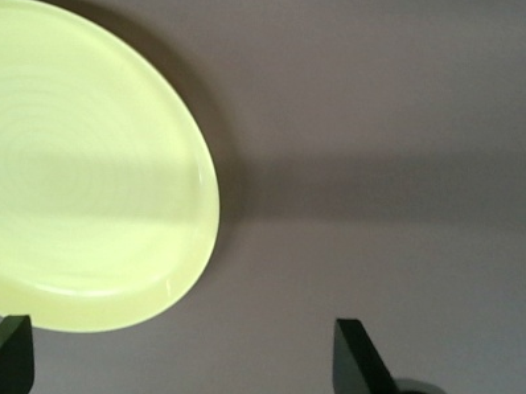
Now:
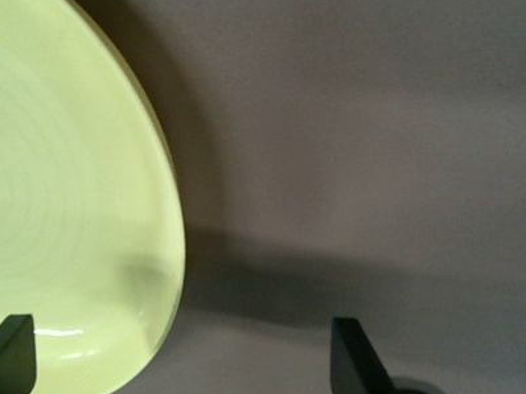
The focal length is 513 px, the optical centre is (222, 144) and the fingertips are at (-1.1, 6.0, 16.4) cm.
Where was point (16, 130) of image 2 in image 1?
[89, 129]
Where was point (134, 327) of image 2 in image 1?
[185, 254]
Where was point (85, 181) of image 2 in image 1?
[141, 155]
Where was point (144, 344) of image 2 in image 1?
[194, 264]
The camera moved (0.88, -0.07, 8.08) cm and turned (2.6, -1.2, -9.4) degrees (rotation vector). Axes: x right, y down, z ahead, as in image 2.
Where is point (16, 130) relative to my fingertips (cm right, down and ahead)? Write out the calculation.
Match in image 1: (89, 129)
Lens distortion: small
Without the rotation = (89, 129) rotated by (-2.6, 1.2, 9.4) degrees = (103, 132)
Shift in x = 103 - 16 = 87 px
Pixels from centre = 103 - 222 = -119 px
Depth = (focal length * move right - pixels from centre * move ahead) / shift = (513 * 0.88 - (-119) * 8.08) / 87 = (451.44 - (-961.52)) / 87 = 1412.96 / 87 = 16.2 cm
Right of the camera = (x - centre x) * depth / focal length = (16 - 222) * 16.2 / 513 = -6.5 cm
Down from the camera = (y - centre y) * depth / focal length = (130 - 144) * 16.2 / 513 = -0.4 cm
Offset = (right, down, depth) - fingertips = (-6.5, -0.4, 16.2) - (-1.1, 6.0, 16.4) = (-5.4, -6.4, -0.2) cm
Would the fingertips close on that exact spot? no
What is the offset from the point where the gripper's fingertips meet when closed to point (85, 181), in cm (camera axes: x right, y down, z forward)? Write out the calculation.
Match in image 1: (141, 155)
Lens distortion: small
Without the rotation = (141, 155) rotated by (-2.6, 1.2, 9.4) degrees = (149, 166)
Shift in x = 149 - 85 = 64 px
Pixels from centre = 149 - 222 = -73 px
Depth = (focal length * move right - pixels from centre * move ahead) / shift = (513 * 0.88 - (-73) * 8.08) / 64 = (451.44 - (-589.84)) / 64 = 1041.28 / 64 = 16.3 cm
Right of the camera = (x - centre x) * depth / focal length = (85 - 222) * 16.3 / 513 = -4.4 cm
Down from the camera = (y - centre y) * depth / focal length = (181 - 144) * 16.3 / 513 = 1.2 cm
Offset = (right, down, depth) - fingertips = (-4.4, 1.2, 16.3) - (-1.1, 6.0, 16.4) = (-3.3, -4.8, -0.1) cm
Would the fingertips close on that exact spot? no
